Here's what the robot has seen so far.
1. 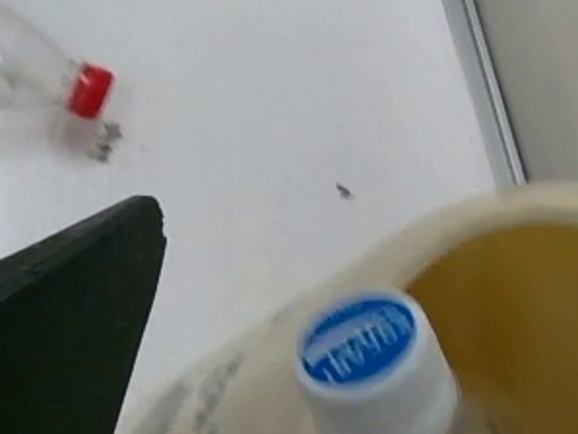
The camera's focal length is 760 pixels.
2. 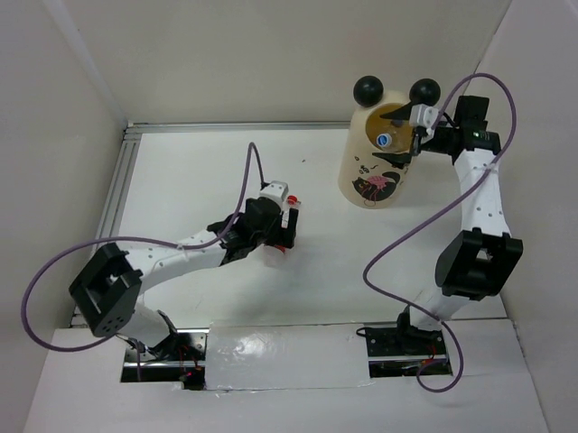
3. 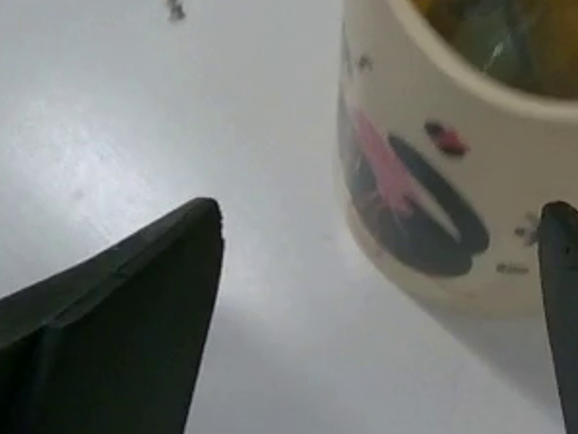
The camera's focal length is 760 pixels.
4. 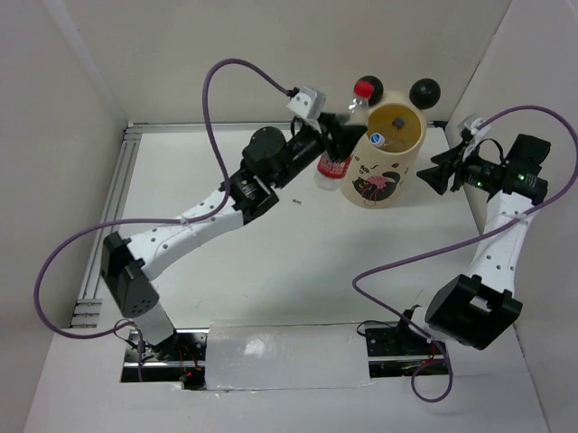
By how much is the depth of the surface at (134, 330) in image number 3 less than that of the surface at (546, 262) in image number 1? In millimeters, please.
94
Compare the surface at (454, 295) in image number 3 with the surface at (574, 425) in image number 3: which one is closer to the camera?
surface at (574, 425) in image number 3
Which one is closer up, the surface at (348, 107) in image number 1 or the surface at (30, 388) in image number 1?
surface at (30, 388) in image number 1
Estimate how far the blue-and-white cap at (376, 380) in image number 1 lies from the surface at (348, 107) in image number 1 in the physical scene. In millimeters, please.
452
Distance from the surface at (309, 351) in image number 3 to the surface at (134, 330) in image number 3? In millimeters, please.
368
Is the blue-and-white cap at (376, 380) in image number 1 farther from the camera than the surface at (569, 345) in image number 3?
yep
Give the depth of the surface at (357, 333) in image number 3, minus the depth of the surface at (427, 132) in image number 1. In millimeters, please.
-143
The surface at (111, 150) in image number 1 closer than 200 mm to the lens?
nope
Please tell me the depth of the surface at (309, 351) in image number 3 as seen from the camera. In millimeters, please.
471
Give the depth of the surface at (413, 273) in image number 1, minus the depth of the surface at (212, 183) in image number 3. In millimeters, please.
-297
